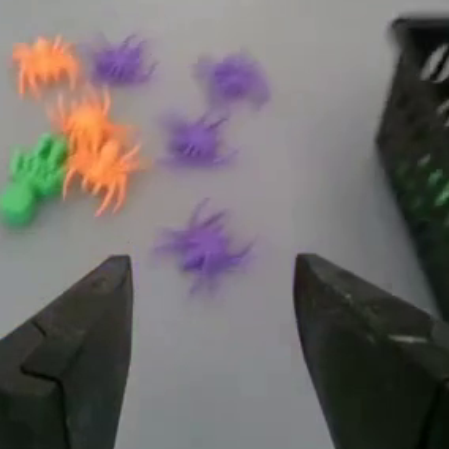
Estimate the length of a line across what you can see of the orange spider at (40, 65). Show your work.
Actual span ≈ 2.3 cm
Edges: (19, 70), (75, 58)
Span in pixels = √((75 − 19)² + (70 − 58)²) = 57 px
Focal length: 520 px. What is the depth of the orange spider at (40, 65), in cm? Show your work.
Distance from the camera = focal length × actual span ÷ span in pixels = 520 × 2.3 ÷ 57 = 21.0 cm
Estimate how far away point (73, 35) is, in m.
0.221
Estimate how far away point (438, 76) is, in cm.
17.6
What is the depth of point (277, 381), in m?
0.155
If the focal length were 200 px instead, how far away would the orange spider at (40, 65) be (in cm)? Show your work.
Distance from the camera = focal length × actual span ÷ span in pixels = 200 × 2.3 ÷ 57 = 8.1 cm
